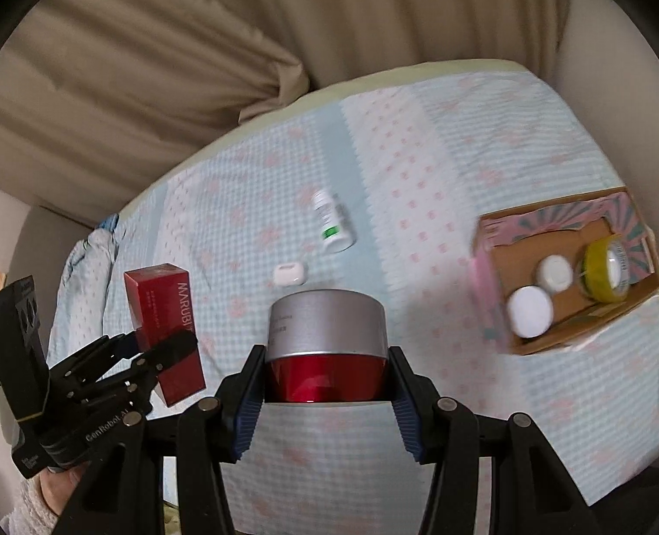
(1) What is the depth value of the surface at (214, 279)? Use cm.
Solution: 50.7 cm or so.
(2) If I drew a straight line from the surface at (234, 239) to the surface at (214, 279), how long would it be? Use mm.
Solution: Just about 91 mm.
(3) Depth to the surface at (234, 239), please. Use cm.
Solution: Close to 52.1 cm.
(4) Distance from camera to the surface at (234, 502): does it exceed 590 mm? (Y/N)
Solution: N
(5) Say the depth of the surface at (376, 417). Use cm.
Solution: Around 32.6 cm.
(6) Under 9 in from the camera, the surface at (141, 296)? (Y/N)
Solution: Y
